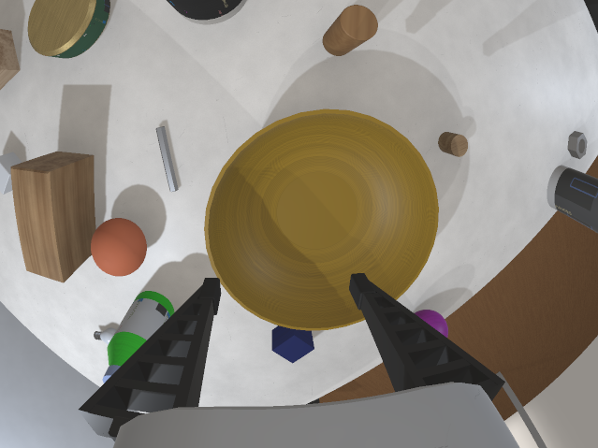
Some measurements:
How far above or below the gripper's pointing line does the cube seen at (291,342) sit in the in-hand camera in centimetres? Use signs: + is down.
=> 15.6
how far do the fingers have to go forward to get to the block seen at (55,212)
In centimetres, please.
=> 9.0
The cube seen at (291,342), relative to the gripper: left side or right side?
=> right
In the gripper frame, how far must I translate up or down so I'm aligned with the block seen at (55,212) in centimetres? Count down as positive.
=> -0.5
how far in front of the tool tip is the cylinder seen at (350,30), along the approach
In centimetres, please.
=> 8.3
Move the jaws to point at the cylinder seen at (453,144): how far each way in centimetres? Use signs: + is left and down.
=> [-16.6, -5.7]
